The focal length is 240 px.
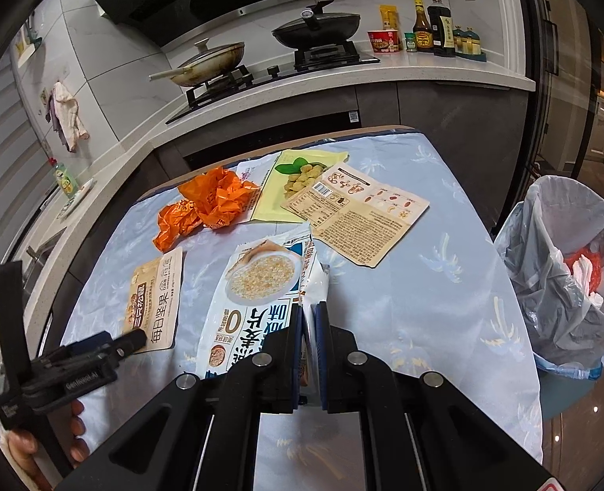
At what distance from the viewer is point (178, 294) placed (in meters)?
0.261

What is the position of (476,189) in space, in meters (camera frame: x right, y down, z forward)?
(0.677, -0.225, 0.763)

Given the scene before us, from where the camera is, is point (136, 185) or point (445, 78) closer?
point (445, 78)

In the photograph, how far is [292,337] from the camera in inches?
3.44

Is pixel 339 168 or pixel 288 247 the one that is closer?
pixel 288 247

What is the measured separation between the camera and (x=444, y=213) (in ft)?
0.750

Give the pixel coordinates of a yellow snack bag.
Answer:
(296, 183)

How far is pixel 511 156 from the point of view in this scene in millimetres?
619

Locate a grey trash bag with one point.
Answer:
(561,278)

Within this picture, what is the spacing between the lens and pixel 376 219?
0.245 m

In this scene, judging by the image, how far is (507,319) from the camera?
140 millimetres

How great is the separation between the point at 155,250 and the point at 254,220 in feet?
0.596

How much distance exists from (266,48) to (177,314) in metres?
1.195

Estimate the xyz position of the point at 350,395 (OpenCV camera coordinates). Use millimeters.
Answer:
(14, 44, 61)

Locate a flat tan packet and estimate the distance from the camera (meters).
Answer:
[359,215], 0.258 meters

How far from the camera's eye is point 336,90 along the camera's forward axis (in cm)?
57.0

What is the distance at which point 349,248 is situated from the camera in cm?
23.3

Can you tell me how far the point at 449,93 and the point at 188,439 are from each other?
0.821 m

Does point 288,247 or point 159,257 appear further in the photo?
point 159,257

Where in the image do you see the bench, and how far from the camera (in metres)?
(446, 302), 0.171 metres

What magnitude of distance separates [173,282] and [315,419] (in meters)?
0.228
